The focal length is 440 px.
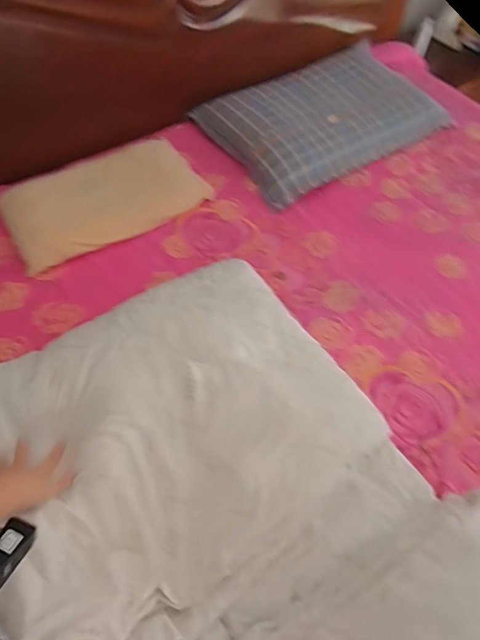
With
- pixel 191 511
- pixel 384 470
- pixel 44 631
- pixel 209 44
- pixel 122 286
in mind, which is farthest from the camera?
pixel 209 44

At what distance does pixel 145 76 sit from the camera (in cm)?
120.3

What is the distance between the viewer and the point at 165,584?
57.9 cm

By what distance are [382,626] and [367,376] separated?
0.448m

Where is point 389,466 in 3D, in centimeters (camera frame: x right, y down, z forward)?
(24.9, 24.4, 73.8)

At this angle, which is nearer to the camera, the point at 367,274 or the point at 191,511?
the point at 191,511

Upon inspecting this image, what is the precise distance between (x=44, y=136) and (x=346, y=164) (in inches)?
32.78

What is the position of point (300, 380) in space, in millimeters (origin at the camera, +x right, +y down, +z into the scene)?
(100, 100, 741)

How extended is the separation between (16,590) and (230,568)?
0.264 m

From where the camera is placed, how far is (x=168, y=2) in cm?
109.7

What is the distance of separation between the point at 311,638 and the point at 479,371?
0.605 meters

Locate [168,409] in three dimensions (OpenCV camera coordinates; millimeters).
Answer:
(-111, 140, 693)

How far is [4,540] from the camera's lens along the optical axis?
0.439 metres

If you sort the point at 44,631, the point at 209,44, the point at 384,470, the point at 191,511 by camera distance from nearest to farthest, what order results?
the point at 44,631
the point at 191,511
the point at 384,470
the point at 209,44

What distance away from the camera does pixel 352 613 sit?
0.580 metres

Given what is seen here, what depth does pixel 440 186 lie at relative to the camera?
4.194 ft

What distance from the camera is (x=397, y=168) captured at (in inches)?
51.02

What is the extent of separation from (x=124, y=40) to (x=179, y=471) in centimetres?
106.3

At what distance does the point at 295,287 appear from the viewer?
1.027 m

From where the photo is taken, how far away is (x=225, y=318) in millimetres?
793

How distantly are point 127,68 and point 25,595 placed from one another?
118.3cm

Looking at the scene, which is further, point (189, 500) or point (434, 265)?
point (434, 265)

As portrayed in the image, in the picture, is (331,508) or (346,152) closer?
(331,508)
